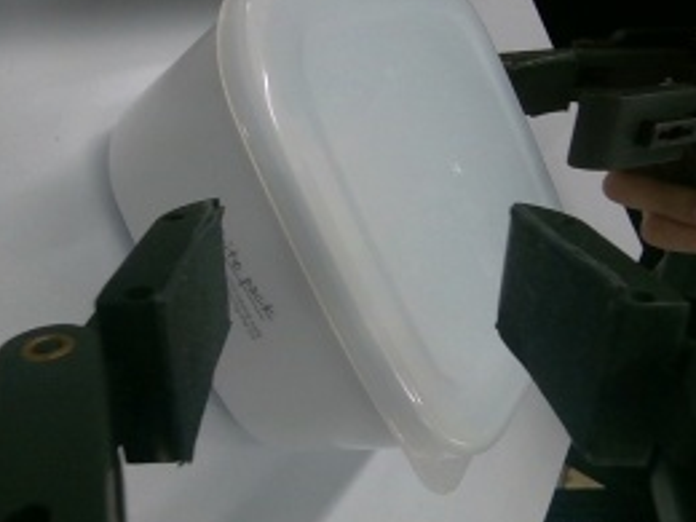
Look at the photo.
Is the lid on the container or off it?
The lid is on, so the container is shut.
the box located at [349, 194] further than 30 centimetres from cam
no
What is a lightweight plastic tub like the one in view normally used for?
It is normally used for storing food or other small items.
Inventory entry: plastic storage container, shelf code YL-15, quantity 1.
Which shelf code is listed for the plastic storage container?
YL-15
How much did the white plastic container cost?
The photo can't show what the container cost.
